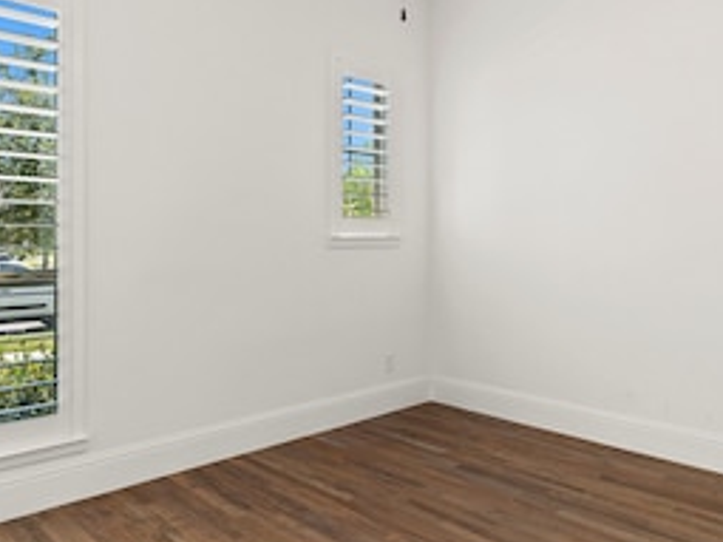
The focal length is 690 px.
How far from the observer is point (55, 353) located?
333 cm

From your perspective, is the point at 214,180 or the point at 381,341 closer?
the point at 214,180

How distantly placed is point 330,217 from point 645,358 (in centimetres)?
211

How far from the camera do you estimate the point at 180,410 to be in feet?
12.5

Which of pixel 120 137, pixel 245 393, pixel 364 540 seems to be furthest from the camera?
pixel 245 393

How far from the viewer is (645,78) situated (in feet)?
12.8

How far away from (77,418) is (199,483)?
2.28 ft

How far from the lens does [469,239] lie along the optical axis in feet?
16.2

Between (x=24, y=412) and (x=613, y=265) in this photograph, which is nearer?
(x=24, y=412)

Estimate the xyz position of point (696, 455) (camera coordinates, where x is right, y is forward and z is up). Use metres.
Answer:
(1.84, 3.78, -0.99)

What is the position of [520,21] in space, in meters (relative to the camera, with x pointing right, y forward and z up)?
(1.08, 4.52, 1.70)

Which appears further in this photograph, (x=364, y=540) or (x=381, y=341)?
(x=381, y=341)

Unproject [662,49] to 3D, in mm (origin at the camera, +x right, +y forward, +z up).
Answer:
(1725, 3816, 1274)

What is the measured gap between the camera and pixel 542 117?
14.6 feet

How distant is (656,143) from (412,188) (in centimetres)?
180

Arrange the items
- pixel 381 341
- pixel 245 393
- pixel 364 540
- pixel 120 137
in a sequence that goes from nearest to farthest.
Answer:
1. pixel 364 540
2. pixel 120 137
3. pixel 245 393
4. pixel 381 341

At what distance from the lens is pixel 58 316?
332 centimetres

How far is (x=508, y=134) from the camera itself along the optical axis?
4649 millimetres

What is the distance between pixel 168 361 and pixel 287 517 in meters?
1.10

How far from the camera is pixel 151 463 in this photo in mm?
3680

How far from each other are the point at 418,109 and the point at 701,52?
80.1 inches

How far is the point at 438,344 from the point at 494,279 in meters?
0.73

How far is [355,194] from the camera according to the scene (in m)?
4.75
